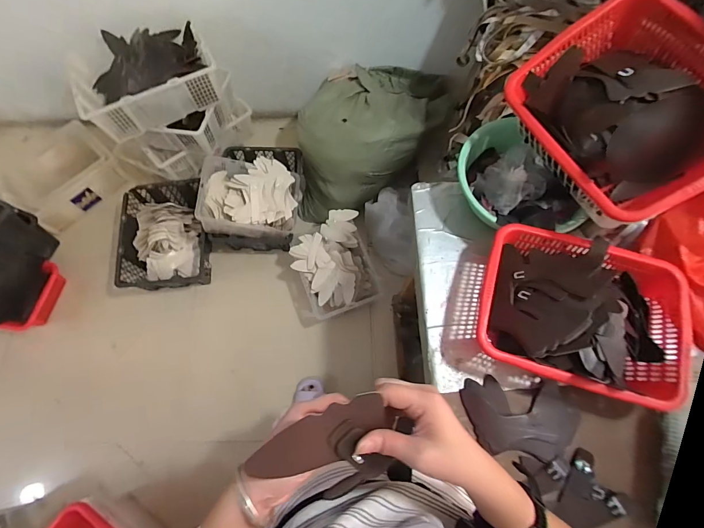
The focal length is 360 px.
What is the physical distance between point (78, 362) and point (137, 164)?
3.194 feet

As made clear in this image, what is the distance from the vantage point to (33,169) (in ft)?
5.410

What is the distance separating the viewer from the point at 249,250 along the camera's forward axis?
1684 millimetres

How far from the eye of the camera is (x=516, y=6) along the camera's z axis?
1042 mm

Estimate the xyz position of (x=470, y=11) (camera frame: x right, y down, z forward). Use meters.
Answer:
(0.457, -0.980, 1.386)

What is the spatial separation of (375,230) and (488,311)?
954mm

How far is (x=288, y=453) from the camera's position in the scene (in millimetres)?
319

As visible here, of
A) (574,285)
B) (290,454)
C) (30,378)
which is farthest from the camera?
(30,378)

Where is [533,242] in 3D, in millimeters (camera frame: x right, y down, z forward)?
(409, -49, 818)

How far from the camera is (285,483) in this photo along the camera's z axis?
12.61 inches

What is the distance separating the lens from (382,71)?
1682mm

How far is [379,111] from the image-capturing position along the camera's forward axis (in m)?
1.443

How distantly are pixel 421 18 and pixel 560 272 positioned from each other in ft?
4.181

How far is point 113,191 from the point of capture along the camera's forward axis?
1719 millimetres

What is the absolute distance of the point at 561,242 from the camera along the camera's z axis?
2.628 ft

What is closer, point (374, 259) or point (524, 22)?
point (524, 22)

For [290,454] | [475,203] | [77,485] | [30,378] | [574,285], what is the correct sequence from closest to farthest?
1. [290,454]
2. [574,285]
3. [475,203]
4. [77,485]
5. [30,378]

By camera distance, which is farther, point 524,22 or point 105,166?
point 105,166

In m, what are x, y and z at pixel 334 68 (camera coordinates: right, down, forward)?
(-0.088, -0.967, 1.757)

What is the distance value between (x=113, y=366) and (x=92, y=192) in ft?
2.766

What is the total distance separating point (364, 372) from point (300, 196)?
89.3 cm

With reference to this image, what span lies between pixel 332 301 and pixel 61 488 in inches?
49.02

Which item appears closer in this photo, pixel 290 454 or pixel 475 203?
pixel 290 454
